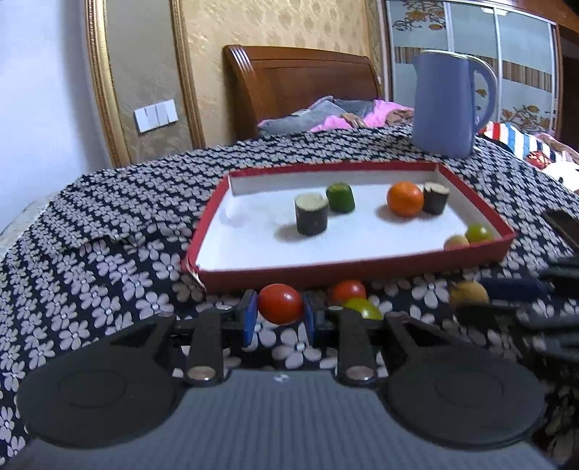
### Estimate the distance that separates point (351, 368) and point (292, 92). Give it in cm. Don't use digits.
one hundred forty-nine centimetres

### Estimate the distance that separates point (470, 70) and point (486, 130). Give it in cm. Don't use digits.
one hundred thirty-eight centimetres

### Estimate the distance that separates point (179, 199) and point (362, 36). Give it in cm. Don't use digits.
two hundred sixty-one centimetres

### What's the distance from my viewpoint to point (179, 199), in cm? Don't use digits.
thirty-nine centimetres

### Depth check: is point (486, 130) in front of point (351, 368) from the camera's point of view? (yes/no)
no

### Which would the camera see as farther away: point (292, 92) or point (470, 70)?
point (292, 92)

